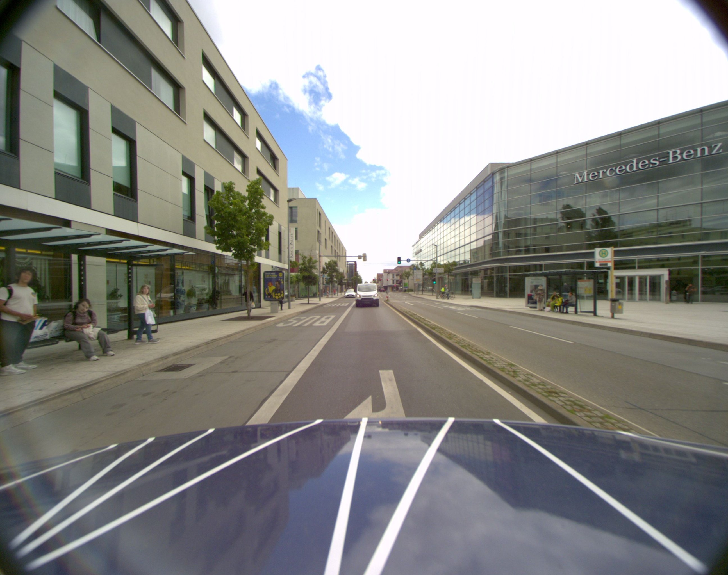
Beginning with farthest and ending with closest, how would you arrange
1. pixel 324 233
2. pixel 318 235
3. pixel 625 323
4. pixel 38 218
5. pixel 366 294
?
1. pixel 324 233
2. pixel 318 235
3. pixel 366 294
4. pixel 625 323
5. pixel 38 218

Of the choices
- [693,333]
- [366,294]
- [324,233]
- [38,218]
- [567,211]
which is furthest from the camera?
[567,211]

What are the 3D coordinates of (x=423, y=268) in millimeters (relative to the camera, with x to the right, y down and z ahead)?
(13555, -5170, 59650)

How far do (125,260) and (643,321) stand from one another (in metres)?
17.6

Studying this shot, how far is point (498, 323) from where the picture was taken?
10.3m

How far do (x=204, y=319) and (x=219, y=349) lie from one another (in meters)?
7.31

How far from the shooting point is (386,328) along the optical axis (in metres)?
9.37

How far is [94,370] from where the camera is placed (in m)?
5.02

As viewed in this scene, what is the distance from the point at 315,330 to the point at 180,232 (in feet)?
25.0

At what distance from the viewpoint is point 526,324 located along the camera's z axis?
1003cm

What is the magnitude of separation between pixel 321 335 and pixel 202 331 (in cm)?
450

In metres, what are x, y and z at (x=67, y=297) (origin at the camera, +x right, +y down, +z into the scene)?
(-8.47, 0.20, 7.26)

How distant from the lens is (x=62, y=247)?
4.70 m

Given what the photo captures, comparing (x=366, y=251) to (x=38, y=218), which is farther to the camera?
(x=366, y=251)

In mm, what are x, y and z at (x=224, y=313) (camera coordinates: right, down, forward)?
(-8251, 1337, 15009)

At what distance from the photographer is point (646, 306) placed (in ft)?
56.3

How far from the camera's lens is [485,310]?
15592mm

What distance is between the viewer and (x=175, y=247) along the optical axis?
449 inches

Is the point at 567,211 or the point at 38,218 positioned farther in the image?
the point at 567,211

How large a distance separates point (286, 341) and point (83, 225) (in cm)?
686

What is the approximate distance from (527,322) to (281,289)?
12897mm

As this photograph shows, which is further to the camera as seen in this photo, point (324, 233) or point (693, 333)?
point (324, 233)

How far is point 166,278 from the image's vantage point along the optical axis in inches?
433
